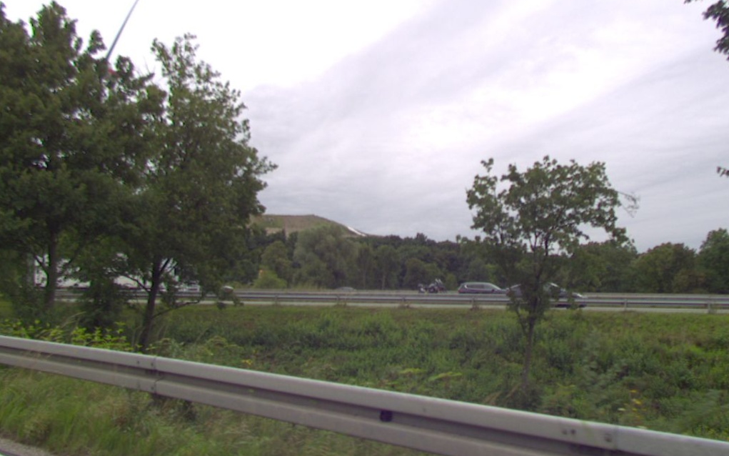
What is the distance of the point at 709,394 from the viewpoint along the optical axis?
1115 inches

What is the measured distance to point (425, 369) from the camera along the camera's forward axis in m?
33.3

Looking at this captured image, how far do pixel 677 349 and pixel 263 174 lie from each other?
20.3 m

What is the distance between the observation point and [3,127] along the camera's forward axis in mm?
16505

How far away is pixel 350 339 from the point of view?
36.9 meters

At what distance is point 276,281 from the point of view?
2951 inches

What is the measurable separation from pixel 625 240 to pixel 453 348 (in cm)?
1005

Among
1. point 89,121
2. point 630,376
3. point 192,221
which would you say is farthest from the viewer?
point 630,376

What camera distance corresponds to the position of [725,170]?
31.2 feet

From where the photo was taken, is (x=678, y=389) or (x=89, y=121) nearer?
(x=89, y=121)

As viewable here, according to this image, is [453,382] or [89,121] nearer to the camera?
[89,121]

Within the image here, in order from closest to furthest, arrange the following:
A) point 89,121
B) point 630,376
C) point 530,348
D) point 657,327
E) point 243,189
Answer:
1. point 89,121
2. point 243,189
3. point 530,348
4. point 630,376
5. point 657,327

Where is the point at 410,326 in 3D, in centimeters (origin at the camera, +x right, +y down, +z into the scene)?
(247, 517, 3792)

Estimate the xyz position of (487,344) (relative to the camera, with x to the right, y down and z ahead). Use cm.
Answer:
(594, 548, 3400)

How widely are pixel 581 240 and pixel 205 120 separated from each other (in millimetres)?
15597

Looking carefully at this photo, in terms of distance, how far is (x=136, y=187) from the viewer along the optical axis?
19.6 metres

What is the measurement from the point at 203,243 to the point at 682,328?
23.3m

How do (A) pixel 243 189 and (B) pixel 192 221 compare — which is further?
(A) pixel 243 189

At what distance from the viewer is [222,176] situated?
22.5 metres

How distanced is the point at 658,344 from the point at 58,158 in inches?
1044

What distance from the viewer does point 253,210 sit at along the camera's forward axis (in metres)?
24.6

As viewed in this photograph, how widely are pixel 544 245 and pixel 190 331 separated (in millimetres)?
20940

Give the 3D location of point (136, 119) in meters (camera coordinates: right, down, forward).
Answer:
(-5.89, -2.73, 18.82)
